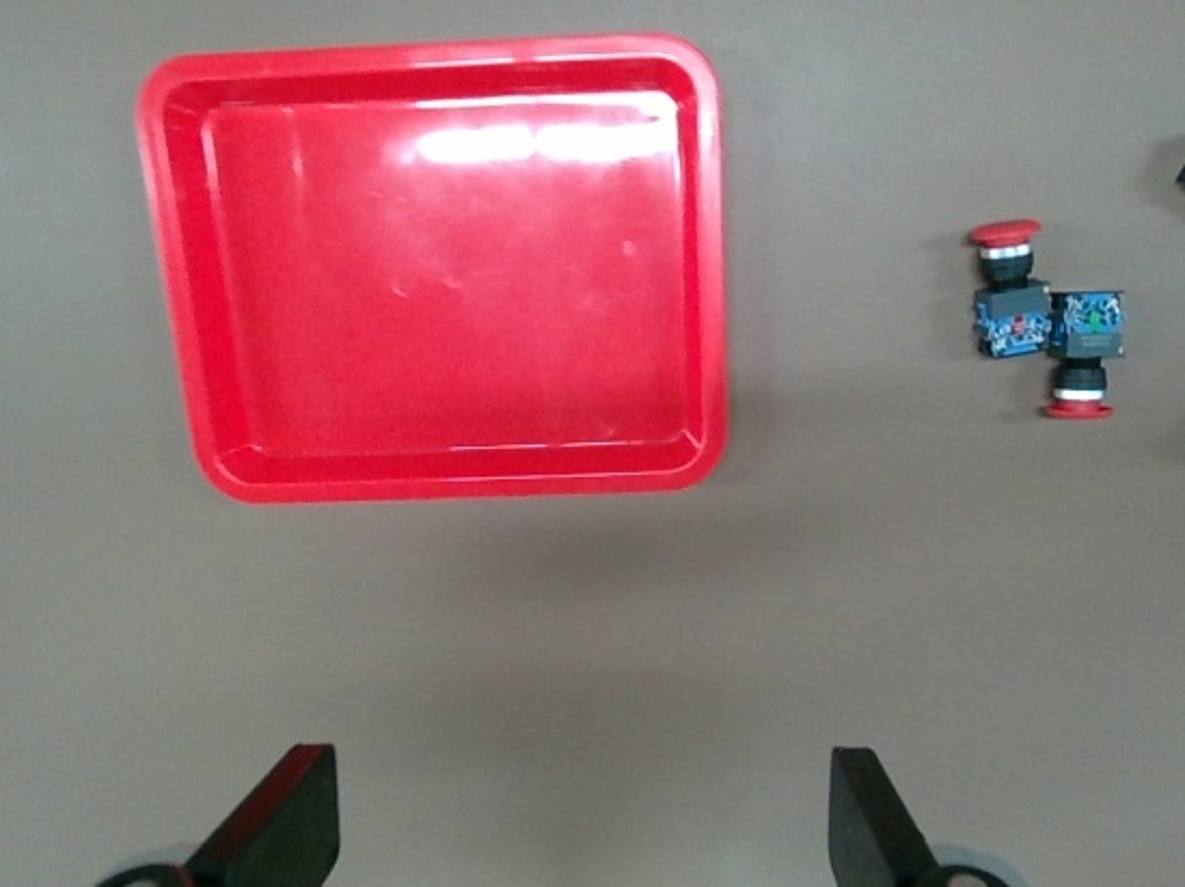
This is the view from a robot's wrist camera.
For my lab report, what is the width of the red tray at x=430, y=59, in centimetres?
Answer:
approx. 33.4 cm
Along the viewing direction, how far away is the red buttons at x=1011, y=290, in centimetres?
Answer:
approx. 49.2 cm
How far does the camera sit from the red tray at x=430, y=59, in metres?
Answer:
approx. 0.462 m
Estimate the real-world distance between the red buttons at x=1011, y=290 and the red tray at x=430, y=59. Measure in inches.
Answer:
approx. 14.1 in
